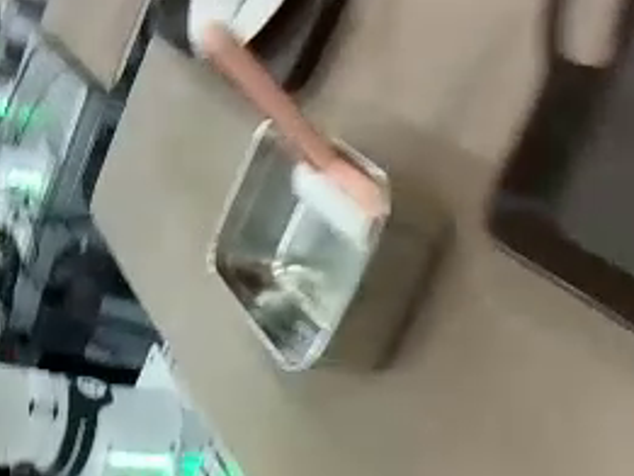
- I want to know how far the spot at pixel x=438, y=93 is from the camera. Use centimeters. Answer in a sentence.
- The spot at pixel x=438, y=93 is at a depth of 55.5 centimeters.
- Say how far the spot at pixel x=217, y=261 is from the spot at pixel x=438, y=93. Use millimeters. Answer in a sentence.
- The vector from the spot at pixel x=217, y=261 to the spot at pixel x=438, y=93 has a length of 196 millimeters.
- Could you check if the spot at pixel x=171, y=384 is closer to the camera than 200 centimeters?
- Yes
